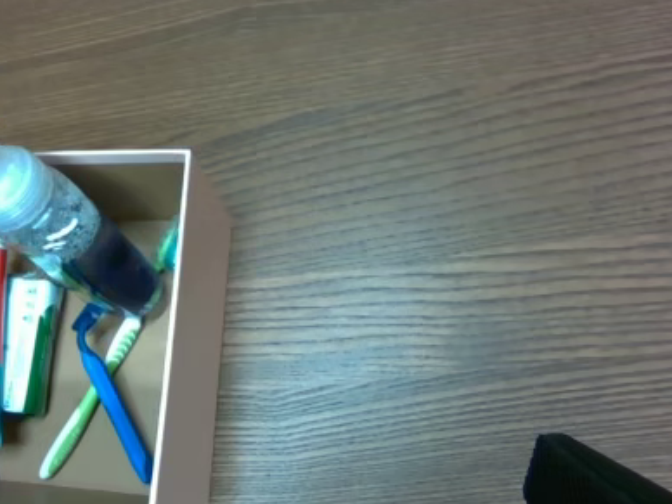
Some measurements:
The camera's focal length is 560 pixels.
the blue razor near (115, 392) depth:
13.1 inches.
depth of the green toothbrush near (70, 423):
13.1 inches.
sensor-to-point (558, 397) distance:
13.5 inches.
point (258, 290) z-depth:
14.5 inches.
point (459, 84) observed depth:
16.1 inches.
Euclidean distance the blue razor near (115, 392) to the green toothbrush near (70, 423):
1.5 inches.
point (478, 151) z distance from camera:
15.5 inches.
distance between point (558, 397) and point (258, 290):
7.4 inches.
